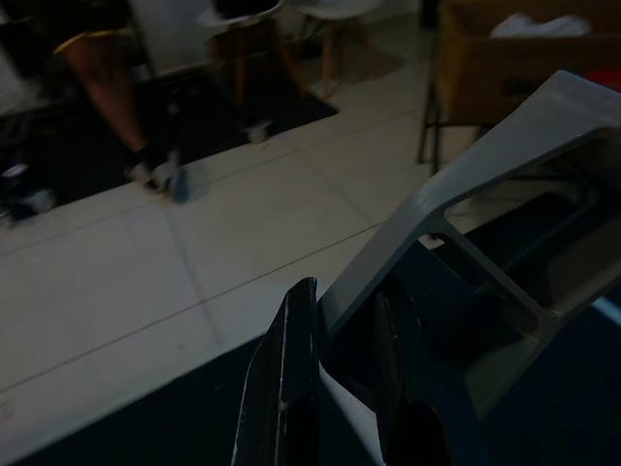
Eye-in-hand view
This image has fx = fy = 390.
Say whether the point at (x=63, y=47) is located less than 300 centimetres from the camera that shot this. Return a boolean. True
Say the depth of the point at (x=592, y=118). ~7.8 centimetres.
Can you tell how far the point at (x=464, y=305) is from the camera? ~10.8 centimetres.
